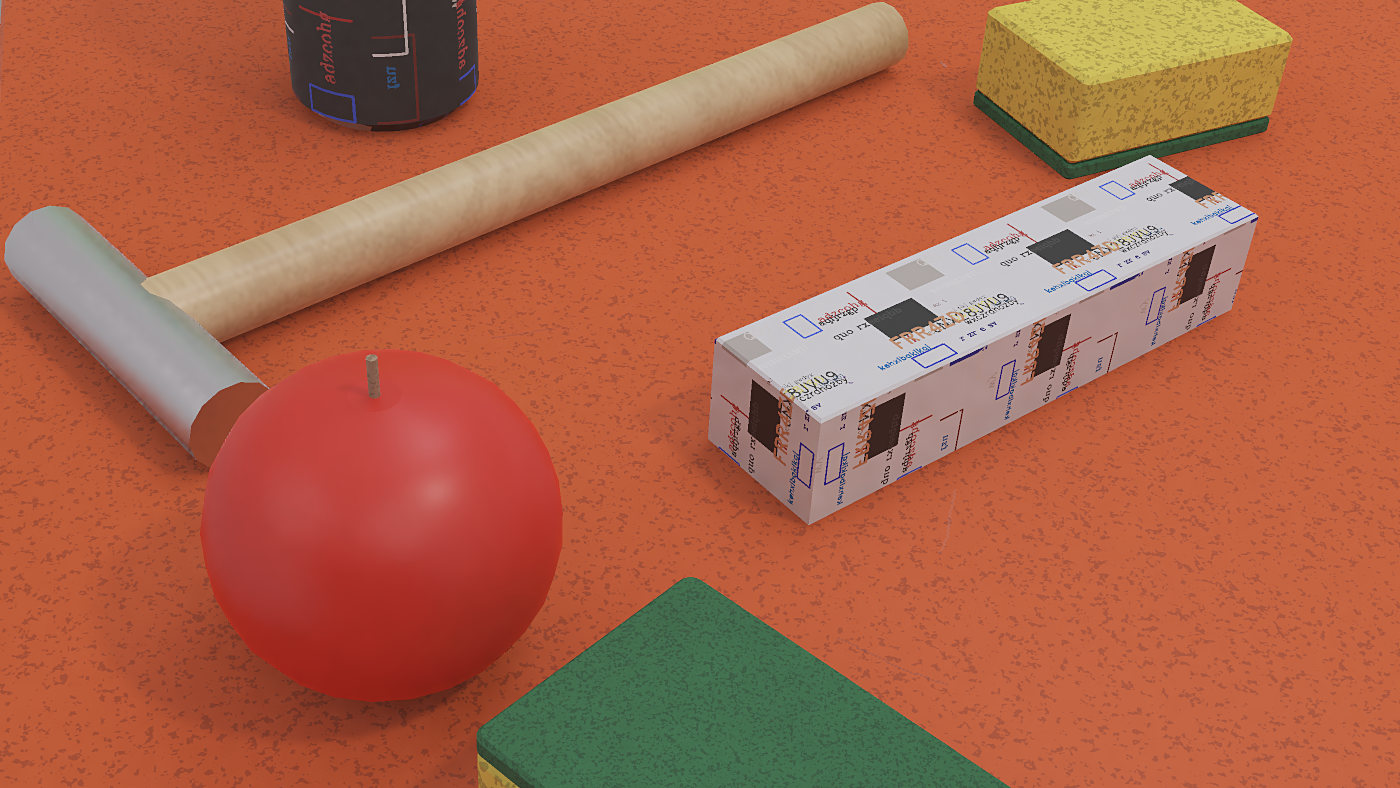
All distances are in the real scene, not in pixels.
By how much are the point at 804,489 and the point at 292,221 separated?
21.1cm

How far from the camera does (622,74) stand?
2.166 feet

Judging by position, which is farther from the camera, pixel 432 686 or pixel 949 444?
pixel 949 444

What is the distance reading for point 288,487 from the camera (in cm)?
36.6

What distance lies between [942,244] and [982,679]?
0.467ft

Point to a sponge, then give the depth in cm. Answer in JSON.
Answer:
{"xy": [1127, 77], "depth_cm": 59.7}

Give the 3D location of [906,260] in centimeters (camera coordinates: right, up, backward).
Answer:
(6.0, 3.9, -50.3)

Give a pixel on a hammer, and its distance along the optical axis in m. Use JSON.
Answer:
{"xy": [398, 224], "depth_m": 0.533}

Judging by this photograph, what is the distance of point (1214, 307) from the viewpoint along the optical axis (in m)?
0.547

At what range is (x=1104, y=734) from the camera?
1.355 ft

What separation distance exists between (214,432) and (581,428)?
0.100m

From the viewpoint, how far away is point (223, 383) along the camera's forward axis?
1.504 feet

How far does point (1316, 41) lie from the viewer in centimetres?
71.3

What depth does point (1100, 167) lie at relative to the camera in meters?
0.618

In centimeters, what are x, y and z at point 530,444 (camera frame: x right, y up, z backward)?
(-3.8, -1.1, -39.2)

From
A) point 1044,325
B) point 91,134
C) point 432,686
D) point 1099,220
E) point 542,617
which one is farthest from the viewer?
point 91,134

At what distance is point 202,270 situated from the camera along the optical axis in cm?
50.0

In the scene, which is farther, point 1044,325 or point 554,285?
point 554,285

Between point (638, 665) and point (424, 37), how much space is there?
29.2cm
